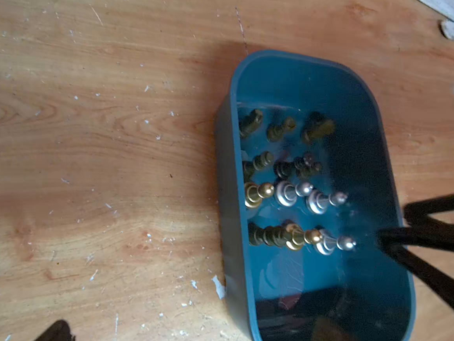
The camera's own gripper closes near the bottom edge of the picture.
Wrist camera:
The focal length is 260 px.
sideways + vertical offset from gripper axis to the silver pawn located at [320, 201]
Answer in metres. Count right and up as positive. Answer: (0.137, -0.052)
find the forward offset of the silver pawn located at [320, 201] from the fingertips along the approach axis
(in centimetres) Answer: 17.6
